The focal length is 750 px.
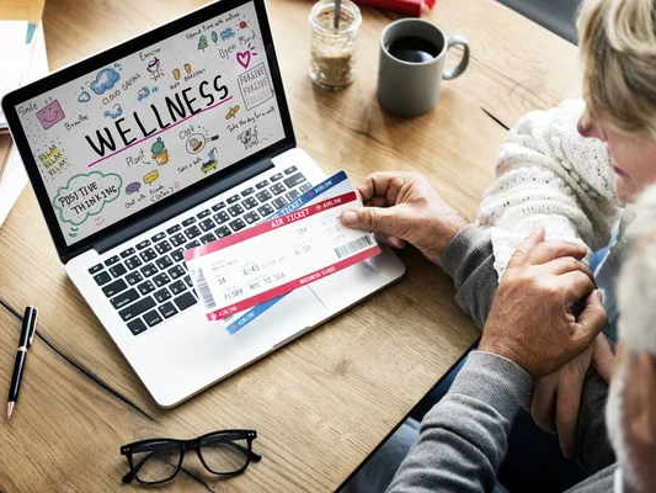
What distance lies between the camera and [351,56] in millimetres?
1200

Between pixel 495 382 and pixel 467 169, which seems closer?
pixel 495 382

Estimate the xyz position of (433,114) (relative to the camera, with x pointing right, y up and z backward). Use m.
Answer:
(0.17, 0.21, -1.21)

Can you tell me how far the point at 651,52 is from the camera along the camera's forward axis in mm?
796

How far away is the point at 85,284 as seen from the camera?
993mm

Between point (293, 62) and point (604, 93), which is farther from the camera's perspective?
point (293, 62)

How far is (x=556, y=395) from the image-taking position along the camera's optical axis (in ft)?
3.18

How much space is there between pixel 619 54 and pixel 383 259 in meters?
0.40

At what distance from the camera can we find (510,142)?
3.69 ft

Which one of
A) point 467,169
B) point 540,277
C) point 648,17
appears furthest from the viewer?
point 467,169

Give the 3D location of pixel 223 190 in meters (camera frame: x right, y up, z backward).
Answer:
(-0.15, 0.08, -1.09)

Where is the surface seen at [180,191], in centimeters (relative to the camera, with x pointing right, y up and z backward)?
(-21, 8, -106)

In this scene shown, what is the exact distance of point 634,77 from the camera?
0.81 meters

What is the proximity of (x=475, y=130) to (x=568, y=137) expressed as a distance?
167 mm

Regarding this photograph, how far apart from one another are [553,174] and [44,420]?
2.47 feet

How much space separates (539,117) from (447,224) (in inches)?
8.9

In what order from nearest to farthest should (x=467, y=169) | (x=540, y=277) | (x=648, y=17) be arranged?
1. (x=648, y=17)
2. (x=540, y=277)
3. (x=467, y=169)

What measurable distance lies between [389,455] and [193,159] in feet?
1.71

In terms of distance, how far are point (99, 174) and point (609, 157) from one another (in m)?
0.68

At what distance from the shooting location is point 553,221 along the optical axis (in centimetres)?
103

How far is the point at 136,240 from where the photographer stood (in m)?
1.03

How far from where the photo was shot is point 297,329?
38.5 inches
